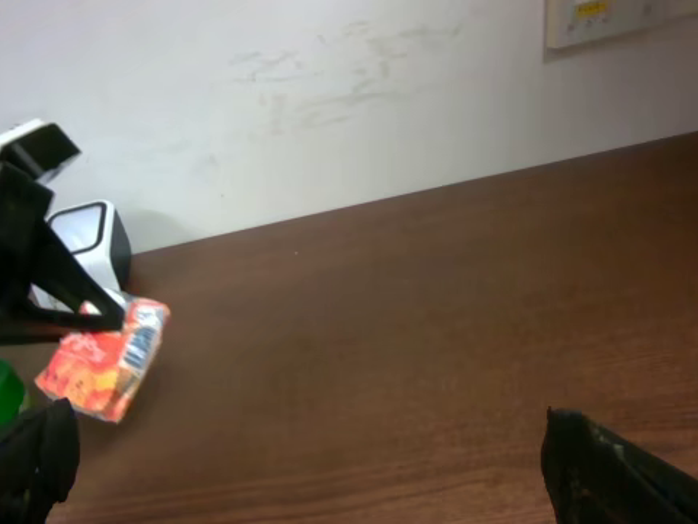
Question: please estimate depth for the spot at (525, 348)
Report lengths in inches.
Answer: 14.1 in from the camera.

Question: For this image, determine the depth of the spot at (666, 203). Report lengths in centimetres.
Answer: It's about 51.4 cm away.

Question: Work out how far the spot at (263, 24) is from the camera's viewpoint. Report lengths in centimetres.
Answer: It's roughly 52.2 cm from the lens.

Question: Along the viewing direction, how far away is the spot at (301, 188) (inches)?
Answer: It's about 24.4 in away.

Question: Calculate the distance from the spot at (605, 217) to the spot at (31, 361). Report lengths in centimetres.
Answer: ~59.5 cm

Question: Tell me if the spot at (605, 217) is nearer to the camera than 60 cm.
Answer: yes

